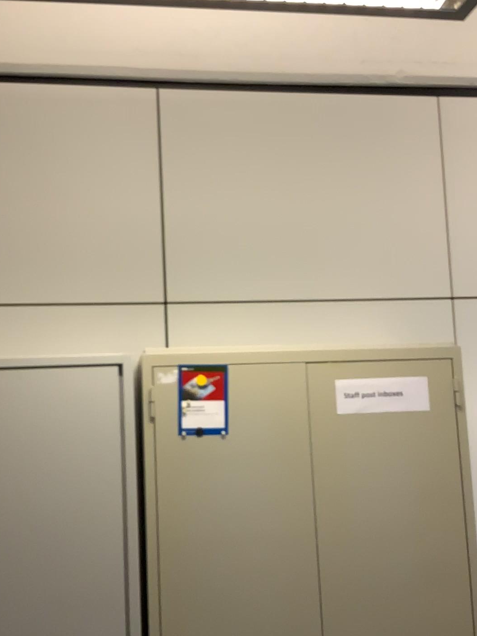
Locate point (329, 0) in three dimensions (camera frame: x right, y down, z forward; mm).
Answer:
(221, -770, 1800)

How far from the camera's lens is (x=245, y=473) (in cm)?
211

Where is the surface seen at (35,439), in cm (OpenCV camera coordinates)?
(-57, 34, 201)

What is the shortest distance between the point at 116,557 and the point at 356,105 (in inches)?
76.7

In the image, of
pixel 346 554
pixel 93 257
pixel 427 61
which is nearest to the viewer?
pixel 346 554

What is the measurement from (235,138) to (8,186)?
0.86m

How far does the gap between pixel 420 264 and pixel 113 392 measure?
1.40 meters

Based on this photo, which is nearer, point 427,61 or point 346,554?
point 346,554

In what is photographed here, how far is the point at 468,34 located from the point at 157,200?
1.46 meters

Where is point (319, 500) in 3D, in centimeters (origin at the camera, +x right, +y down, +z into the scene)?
(24, 54, 214)

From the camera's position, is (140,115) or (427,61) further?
(427,61)

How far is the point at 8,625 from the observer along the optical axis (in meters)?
1.91

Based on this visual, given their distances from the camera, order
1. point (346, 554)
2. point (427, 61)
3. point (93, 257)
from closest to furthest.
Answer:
1. point (346, 554)
2. point (93, 257)
3. point (427, 61)

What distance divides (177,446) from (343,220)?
3.96 feet

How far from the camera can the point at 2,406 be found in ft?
6.58

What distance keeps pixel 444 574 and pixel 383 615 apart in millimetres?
222

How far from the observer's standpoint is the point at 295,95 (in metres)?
2.88

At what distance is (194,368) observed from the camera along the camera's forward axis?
2142 millimetres

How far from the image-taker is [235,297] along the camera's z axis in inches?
107

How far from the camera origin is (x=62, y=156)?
2689 millimetres

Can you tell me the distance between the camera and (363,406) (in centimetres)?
220

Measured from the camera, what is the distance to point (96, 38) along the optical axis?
9.00 feet

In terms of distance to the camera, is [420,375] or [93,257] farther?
[93,257]
